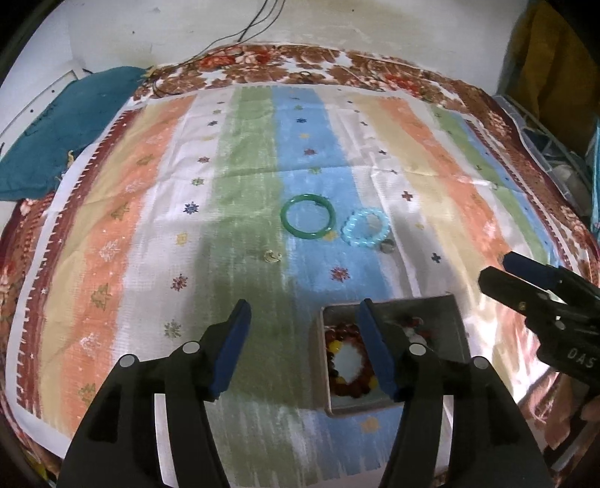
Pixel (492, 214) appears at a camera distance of 14 inches.
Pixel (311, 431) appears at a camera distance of 7 inches.
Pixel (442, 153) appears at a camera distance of 18 inches.
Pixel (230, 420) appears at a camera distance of 6 inches.
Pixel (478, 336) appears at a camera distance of 9 inches.
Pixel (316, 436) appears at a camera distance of 6 inches.
